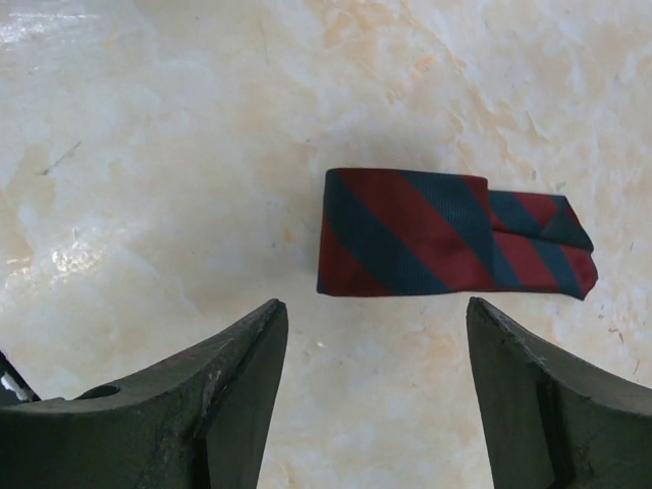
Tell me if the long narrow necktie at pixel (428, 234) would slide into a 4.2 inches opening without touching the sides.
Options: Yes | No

Yes

